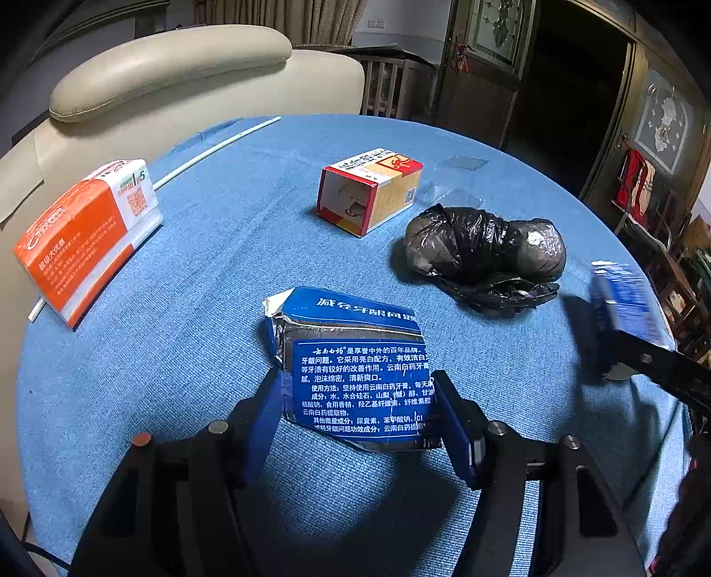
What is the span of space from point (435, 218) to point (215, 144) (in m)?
0.388

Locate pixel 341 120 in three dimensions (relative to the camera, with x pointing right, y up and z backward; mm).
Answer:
(-29, 378, -470)

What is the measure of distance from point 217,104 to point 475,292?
558mm

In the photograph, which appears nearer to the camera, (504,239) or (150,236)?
(504,239)

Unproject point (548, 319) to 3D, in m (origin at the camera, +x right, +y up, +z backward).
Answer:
(0.146, -0.011, -0.168)

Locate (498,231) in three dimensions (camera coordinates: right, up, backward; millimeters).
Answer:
(89, 46, -150)

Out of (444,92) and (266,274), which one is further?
(444,92)

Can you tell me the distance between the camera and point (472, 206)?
0.867ft

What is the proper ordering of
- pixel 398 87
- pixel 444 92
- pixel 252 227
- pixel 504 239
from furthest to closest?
pixel 398 87
pixel 444 92
pixel 252 227
pixel 504 239

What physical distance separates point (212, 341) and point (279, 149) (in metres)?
0.307

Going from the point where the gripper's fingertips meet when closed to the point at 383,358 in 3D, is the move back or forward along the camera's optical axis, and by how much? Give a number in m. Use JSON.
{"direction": "back", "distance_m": 0.022}

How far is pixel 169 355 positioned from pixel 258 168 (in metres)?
0.245

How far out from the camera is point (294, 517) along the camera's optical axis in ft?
0.280

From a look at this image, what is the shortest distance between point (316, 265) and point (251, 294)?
0.047 metres

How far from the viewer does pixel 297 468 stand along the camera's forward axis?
0.328 feet

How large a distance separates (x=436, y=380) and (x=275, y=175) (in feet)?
0.873

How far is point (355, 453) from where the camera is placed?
10.7 centimetres

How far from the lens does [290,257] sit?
183mm

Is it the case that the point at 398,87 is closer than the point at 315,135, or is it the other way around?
the point at 315,135

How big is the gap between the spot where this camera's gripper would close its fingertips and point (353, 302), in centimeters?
3.6

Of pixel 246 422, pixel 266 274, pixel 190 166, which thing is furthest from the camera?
pixel 190 166

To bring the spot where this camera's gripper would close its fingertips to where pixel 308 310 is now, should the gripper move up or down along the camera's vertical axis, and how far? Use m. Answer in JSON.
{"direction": "up", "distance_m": 0.032}

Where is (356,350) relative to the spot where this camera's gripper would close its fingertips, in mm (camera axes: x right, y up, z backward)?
(1, 16, 20)

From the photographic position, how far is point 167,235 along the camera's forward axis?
192 mm

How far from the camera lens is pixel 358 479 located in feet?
0.326

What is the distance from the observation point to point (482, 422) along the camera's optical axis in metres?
0.074

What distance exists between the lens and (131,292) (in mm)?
149
